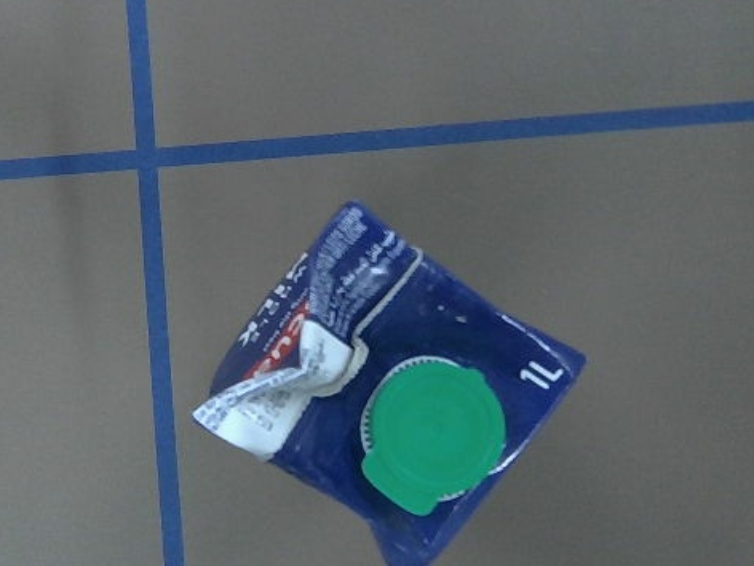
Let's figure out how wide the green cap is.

about 3.5cm

